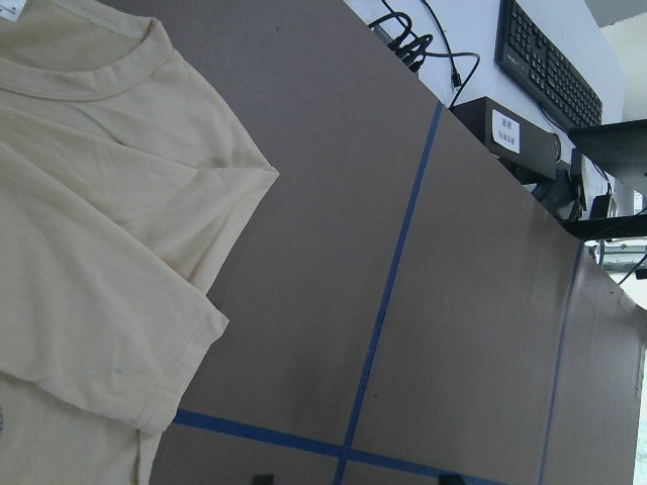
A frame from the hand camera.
Operator: Depth estimate for the spot at [477, 401], please. In centimeters, please. No need to be exact. Number only.
Robot: 58
Operator: which is deeper the spot at [77, 265] or the spot at [389, 469]
Robot: spot at [389, 469]
Operator: How much greater is the camera distance to the spot at [474, 123] than to the spot at [392, 112] (centimeters)? No need to be exact. Number only.
Robot: 20
Operator: How far is the spot at [393, 459] from me, looking through this camera (centimeters)? No need to be exact. Number only.
Robot: 47
Operator: what depth is the spot at [348, 172] at
In centimeters, please. No need to be exact. Number only.
Robot: 45
